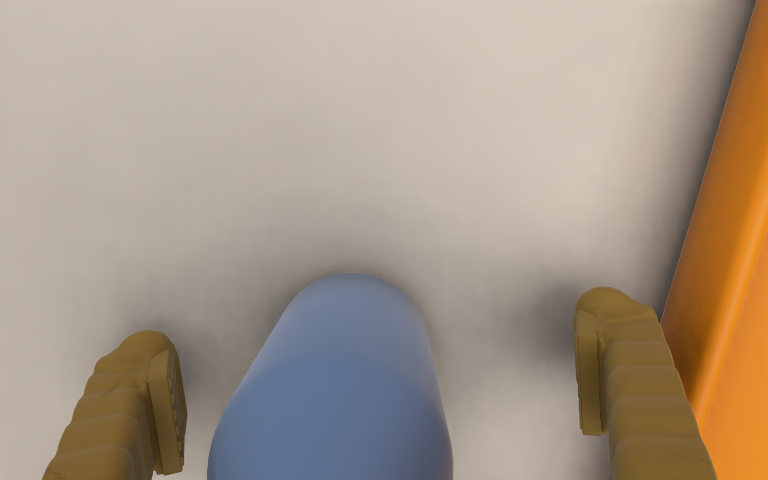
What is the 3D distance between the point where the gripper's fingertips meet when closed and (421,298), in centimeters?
3.1

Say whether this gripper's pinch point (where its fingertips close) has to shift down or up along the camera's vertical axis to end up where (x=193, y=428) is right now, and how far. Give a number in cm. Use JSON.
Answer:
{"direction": "down", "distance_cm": 3.2}

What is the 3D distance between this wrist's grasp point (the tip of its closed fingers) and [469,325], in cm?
4.1

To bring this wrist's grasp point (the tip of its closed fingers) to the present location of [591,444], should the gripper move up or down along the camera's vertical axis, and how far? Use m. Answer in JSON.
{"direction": "down", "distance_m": 0.039}

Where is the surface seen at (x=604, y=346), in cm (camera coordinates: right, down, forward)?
(6.5, 3.2, 18.4)

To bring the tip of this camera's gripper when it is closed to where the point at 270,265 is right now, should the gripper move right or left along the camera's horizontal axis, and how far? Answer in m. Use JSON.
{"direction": "left", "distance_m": 0.042}

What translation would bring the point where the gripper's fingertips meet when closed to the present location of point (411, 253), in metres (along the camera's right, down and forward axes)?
(0.013, -0.039, 0.011)

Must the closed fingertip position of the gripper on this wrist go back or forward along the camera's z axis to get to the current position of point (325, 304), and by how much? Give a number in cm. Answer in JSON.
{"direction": "back", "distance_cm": 3.7}

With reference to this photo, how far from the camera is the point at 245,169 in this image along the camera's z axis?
236 mm

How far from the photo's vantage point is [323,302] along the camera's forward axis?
0.196 meters

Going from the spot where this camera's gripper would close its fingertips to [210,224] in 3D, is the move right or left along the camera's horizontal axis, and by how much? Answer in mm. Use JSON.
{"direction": "left", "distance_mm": 65}

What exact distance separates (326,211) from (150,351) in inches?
3.15

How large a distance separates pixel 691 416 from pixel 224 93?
0.185 metres

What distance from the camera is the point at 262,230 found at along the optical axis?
0.240m

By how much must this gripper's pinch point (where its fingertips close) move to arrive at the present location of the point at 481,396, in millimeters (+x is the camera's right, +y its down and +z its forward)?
(41, 18, 20)

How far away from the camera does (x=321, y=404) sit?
0.130 meters

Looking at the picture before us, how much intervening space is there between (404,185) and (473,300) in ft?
0.173

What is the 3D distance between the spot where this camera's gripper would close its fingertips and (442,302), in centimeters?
3.5

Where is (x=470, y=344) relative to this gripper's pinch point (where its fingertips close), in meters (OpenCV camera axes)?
(0.037, -0.003, 0.017)

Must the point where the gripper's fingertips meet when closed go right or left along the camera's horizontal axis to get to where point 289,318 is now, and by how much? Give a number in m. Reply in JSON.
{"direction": "left", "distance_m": 0.027}
